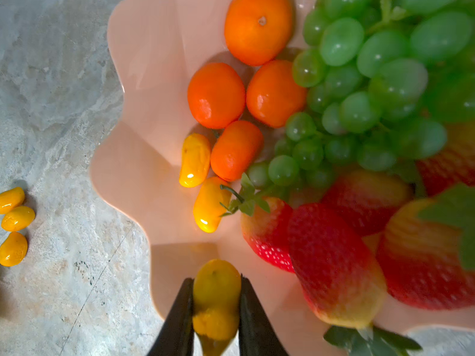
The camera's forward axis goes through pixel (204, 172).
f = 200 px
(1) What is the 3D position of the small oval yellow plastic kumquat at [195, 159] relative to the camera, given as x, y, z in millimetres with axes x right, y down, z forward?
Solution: -14, -10, 149
